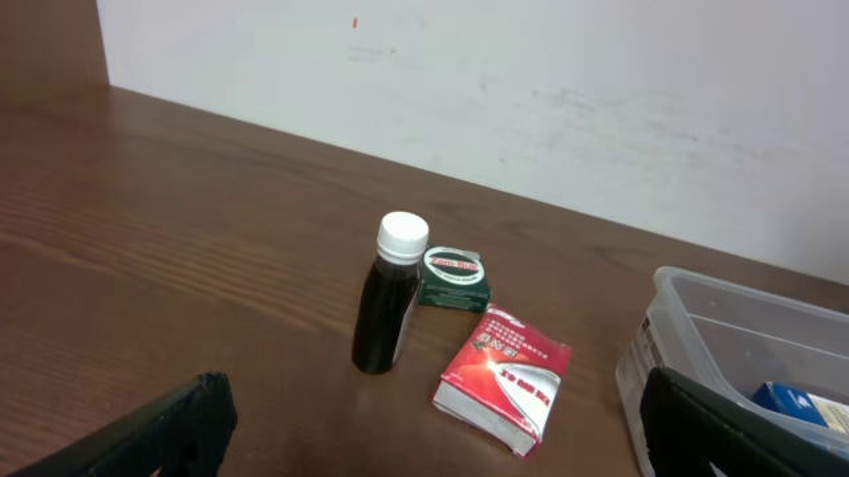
Which side of the image should the container at (738, 337) move toward to become horizontally centred?
Answer:
left
Which way must the container at (738, 337) move to reach the red box at (499, 384), left or right?
Answer:
left
In the picture, does the path from the bottle to the red box at (499, 384) go down or up?
Answer:
down
For the bottle to end up at the container at (738, 337), does it shift right or left?
Answer:
right
